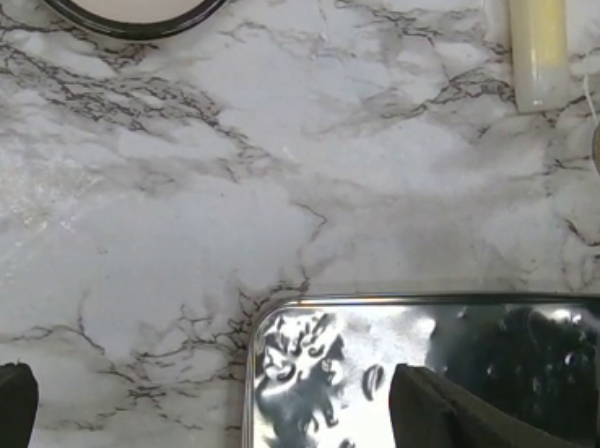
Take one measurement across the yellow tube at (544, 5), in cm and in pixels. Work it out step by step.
Real size ≈ 2.2 cm
Endpoints: (511, 7), (565, 5)
Apparent size = √((565 - 511)² + (7 - 5)²) = 54 px
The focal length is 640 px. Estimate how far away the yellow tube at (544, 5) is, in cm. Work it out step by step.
Depth = focal length · real size / apparent size = 640 · 2.2 / 54 = 26.1 cm
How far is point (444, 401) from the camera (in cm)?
11.6
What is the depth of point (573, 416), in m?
0.302
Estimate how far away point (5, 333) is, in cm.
24.9
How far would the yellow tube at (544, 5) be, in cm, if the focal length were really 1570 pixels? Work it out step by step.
Depth = focal length · real size / apparent size = 1570 · 2.2 / 54 = 64.0 cm
